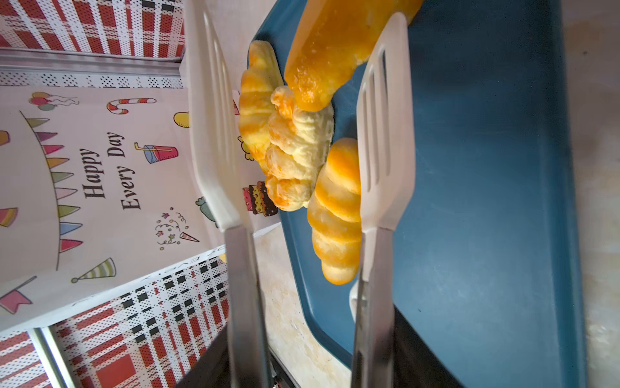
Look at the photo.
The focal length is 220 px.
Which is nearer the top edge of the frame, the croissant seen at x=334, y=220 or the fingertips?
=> The croissant seen at x=334, y=220 is closer to the top edge than the fingertips.
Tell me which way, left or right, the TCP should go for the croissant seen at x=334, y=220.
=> Easy: right.
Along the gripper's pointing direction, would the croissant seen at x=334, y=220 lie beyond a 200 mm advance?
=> Nope.
